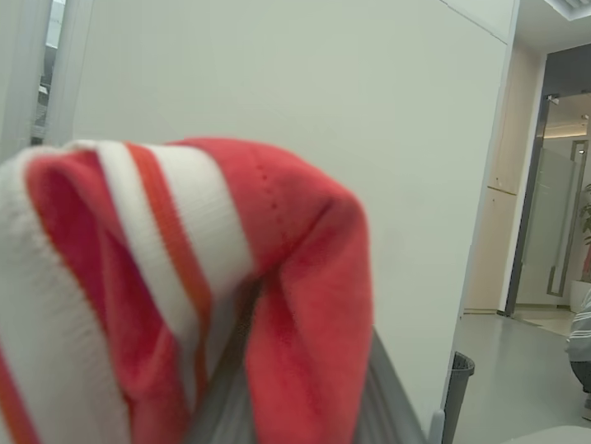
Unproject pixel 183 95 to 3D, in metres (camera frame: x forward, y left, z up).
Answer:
(0.667, 0.186, 0.210)

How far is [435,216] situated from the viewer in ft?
3.364

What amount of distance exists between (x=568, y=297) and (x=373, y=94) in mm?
3932

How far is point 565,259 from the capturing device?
12.402 feet

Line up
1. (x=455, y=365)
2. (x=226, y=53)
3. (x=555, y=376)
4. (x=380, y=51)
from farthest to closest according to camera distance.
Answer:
1. (x=555, y=376)
2. (x=455, y=365)
3. (x=380, y=51)
4. (x=226, y=53)

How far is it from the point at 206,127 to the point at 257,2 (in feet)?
0.820

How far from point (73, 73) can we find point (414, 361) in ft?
3.161

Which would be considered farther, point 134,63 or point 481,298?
point 481,298

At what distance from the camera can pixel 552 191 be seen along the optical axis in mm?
3825

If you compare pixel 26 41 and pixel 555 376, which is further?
pixel 555 376

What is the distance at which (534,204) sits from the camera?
376.8 cm

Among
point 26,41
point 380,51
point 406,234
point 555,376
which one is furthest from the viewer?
point 555,376

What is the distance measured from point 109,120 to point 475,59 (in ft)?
2.998

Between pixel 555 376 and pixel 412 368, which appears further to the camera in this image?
pixel 555 376

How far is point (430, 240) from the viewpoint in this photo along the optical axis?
1023 millimetres

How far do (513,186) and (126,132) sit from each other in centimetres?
393.6

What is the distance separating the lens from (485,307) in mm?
3712

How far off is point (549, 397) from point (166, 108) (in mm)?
2344

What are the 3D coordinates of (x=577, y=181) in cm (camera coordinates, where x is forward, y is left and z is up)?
(381.3, -266.0, 38.4)

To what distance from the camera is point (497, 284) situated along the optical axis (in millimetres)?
3763

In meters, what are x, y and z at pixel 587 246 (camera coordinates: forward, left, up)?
(3.677, -2.659, -0.224)

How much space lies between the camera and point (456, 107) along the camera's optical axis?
1.032 meters

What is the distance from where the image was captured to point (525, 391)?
2090 millimetres
